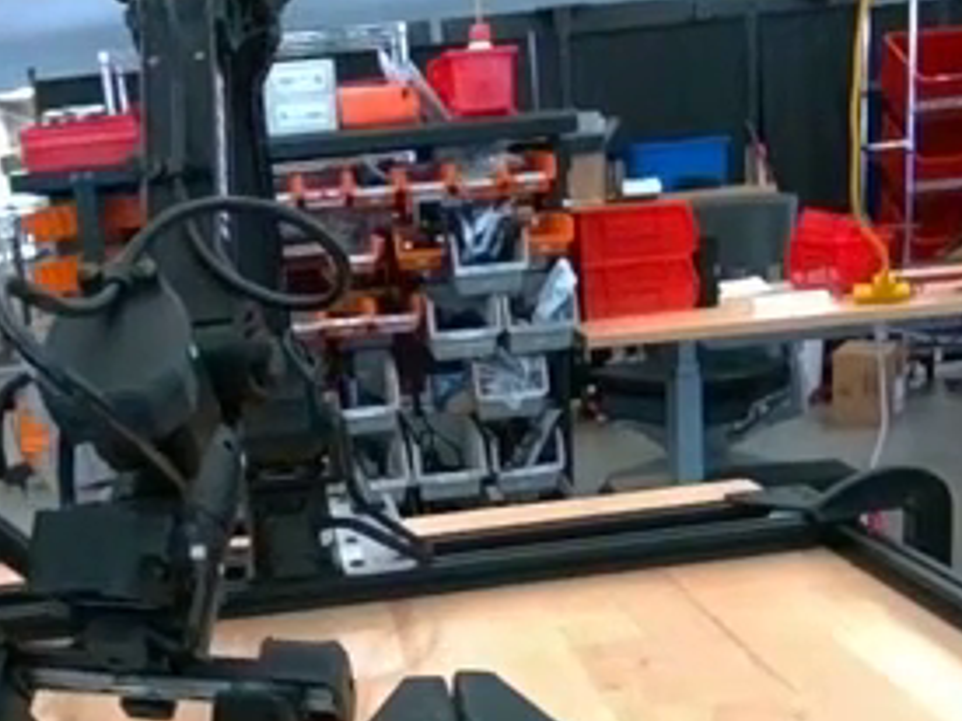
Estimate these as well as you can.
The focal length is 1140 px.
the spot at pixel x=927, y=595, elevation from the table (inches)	0.0
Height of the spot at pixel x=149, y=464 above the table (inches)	6.0
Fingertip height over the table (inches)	7.9
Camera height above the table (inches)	10.0
